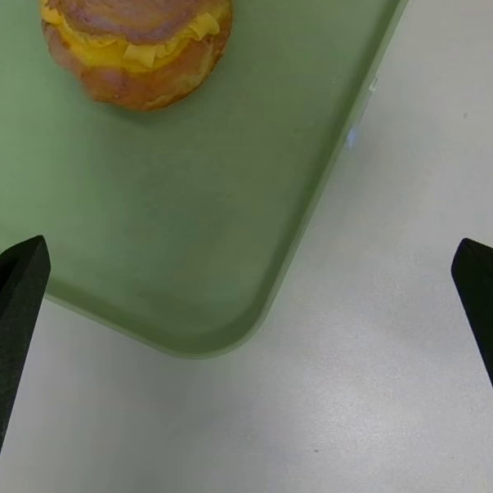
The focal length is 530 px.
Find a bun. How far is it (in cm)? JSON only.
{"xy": [138, 33], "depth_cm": 18.0}
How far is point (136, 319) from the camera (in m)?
0.24
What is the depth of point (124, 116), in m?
0.23
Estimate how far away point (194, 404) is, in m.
0.25
